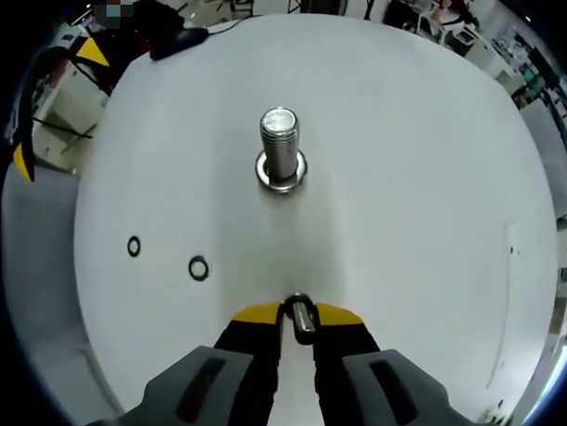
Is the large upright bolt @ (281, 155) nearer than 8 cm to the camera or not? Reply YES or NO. NO.
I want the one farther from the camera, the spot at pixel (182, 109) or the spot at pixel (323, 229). The spot at pixel (182, 109) is the farther one.
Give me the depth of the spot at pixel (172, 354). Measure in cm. Close to 11.6 cm.
